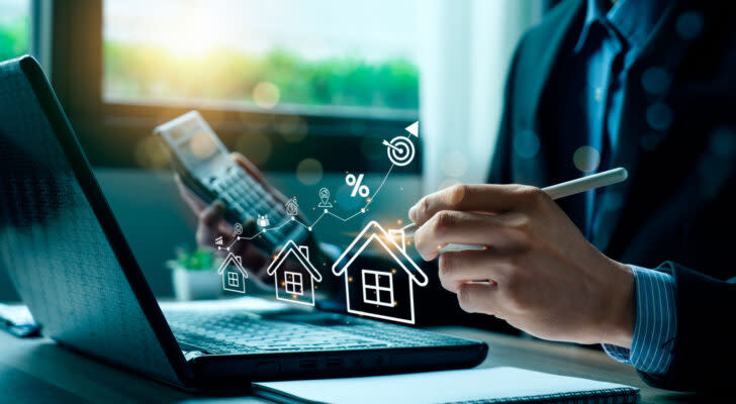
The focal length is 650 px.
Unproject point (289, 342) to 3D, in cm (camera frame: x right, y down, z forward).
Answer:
(-7, 12, 56)

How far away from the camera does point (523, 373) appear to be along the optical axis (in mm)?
549

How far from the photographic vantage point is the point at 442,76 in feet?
5.89

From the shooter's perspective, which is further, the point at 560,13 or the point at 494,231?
the point at 560,13

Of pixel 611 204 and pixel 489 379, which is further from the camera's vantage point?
pixel 611 204

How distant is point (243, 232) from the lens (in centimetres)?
76

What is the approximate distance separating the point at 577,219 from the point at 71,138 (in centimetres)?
96

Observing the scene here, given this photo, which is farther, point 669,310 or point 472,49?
point 472,49

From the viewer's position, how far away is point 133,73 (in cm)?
160

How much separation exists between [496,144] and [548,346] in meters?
0.70

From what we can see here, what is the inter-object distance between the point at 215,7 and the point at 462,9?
2.22 ft

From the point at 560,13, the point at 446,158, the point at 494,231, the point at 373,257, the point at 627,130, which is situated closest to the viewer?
the point at 494,231

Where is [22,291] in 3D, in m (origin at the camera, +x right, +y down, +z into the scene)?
(-0.38, 0.10, 0.72)

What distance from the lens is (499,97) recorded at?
1.88 meters

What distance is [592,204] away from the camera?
3.80ft

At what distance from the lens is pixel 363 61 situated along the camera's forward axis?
1.85 metres

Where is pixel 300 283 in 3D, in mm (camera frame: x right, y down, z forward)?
(-70, 84, 673)

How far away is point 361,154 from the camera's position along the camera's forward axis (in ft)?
5.36

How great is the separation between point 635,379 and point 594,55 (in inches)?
31.4

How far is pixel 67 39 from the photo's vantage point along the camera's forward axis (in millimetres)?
1502

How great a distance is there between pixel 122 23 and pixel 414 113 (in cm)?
79

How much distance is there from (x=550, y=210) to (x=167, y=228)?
47.3 inches

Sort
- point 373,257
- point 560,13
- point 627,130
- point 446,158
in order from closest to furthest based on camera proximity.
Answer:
point 373,257 < point 627,130 < point 560,13 < point 446,158
